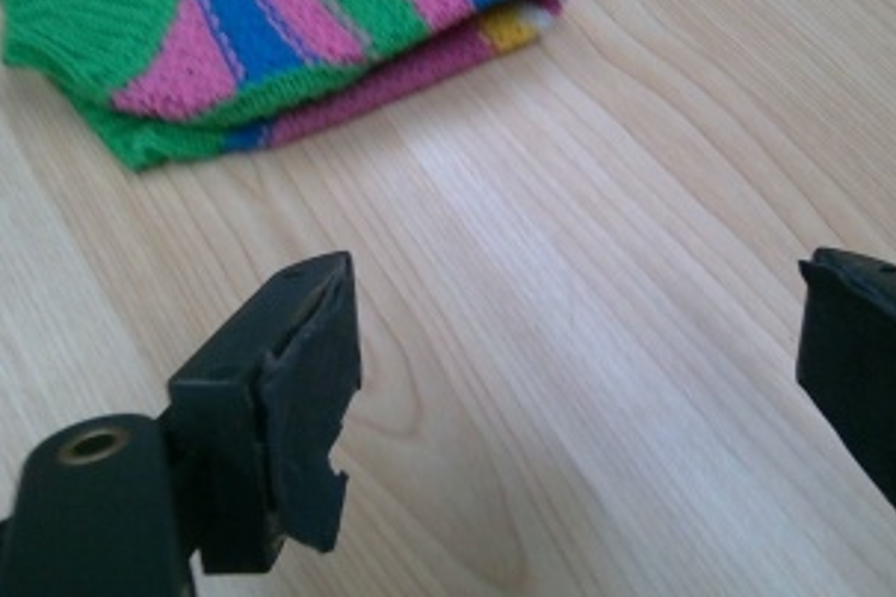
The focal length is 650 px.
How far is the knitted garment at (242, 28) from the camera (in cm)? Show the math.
Physical size: about 13.3 cm
Edge pixels: (4, 28), (539, 28)
Size in the image = 539 - 4 = 535 px
Depth = focal length * physical size / size in the image = 650 * 13.3 / 535 = 16.2 cm
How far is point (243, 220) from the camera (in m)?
0.15
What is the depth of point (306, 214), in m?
0.15
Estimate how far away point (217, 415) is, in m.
0.06
